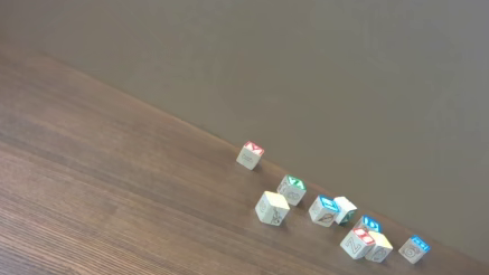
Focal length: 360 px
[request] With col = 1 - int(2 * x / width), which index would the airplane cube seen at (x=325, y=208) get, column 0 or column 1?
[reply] column 0
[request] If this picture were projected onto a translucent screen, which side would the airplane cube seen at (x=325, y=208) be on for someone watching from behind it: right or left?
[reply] left
